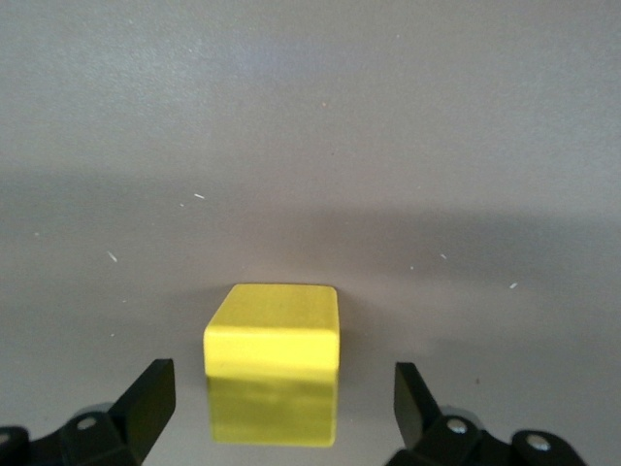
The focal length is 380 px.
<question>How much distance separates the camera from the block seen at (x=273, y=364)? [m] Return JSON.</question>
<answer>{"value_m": 0.139}</answer>
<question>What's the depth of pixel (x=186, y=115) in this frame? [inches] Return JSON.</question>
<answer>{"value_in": 6.5}</answer>
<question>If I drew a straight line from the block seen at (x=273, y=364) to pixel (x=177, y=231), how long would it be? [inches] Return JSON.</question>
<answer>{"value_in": 3.2}</answer>
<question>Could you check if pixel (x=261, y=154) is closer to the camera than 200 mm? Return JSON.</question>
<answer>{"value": true}</answer>
